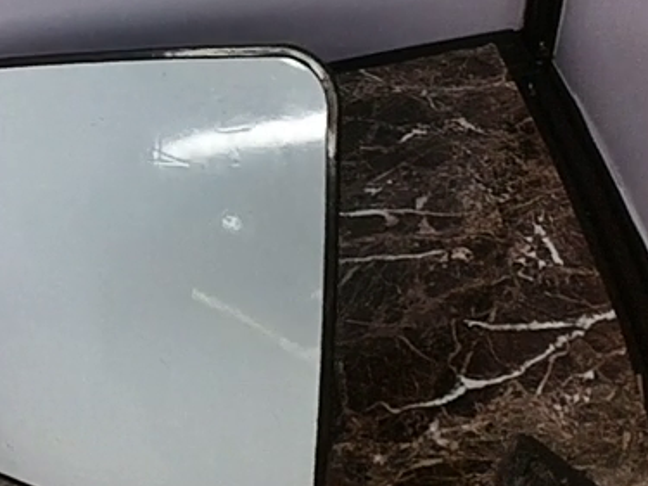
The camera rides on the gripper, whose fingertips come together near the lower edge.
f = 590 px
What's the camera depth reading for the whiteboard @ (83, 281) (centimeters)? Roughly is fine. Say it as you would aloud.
thirty-one centimetres

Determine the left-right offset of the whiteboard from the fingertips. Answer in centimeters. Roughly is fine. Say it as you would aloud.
nine centimetres left

